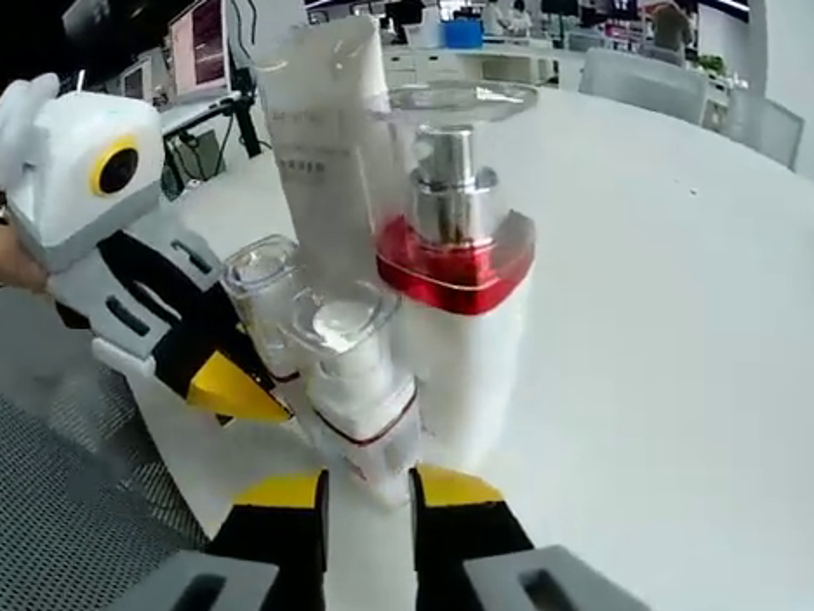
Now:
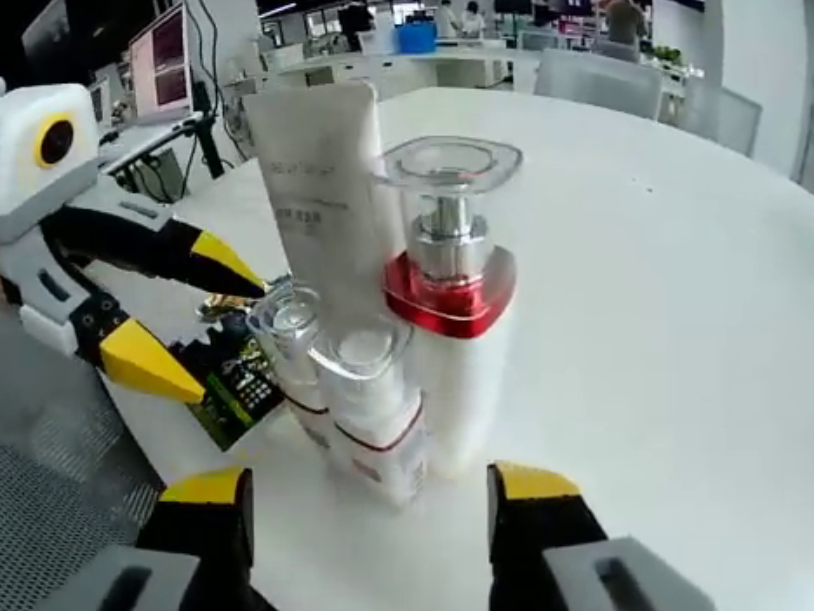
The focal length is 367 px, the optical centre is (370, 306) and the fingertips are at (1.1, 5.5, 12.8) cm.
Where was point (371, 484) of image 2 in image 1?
[358, 482]
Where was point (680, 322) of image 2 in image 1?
[711, 333]
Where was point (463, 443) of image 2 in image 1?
[470, 443]
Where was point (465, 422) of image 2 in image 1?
[471, 418]
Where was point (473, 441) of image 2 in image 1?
[483, 442]
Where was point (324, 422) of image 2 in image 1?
[303, 403]
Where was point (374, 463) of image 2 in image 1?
[356, 458]
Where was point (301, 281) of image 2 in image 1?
[297, 243]
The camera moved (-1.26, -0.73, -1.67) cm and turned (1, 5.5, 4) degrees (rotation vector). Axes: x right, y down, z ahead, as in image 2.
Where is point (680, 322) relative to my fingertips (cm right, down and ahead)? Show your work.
In image 1: (711, 333)
Lens distortion: too large to triangulate
Depth ≈ 22.2 cm
Right of the camera ≈ 25.7 cm
Down from the camera ≈ 1.4 cm
From the fingertips = (right, down, depth) - fingertips = (25.7, 1.4, 22.2) - (1.1, 5.5, 12.8) = (24.6, -4.1, 9.4) cm
Would closing now pinch that exact spot? no
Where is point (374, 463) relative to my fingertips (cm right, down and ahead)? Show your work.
In image 1: (356, 458)
Lens distortion: small
Corrected for the turn = (356, 458) rotated by (-1, -5.5, -4) degrees = (331, 469)
Parallax in x = 331 - 374 = -43 px
Pixels from centre = 331 - 370 = -39 px
Depth = (focal length * move right - pixels from centre * move ahead) / parallax = (367 * (-1.26) - (-39) * (-1.67)) / (-43) = (-462.42 - 65.13) / (-43) = -527.55 / (-43) = 12.3 cm
Right of the camera ≈ 0.2 cm
Down from the camera ≈ 5.7 cm
From the fingertips = (right, down, depth) - fingertips = (0.2, 5.7, 12.3) - (1.1, 5.5, 12.8) = (-0.9, 0.2, -0.5) cm
Would closing now pinch that exact spot? yes
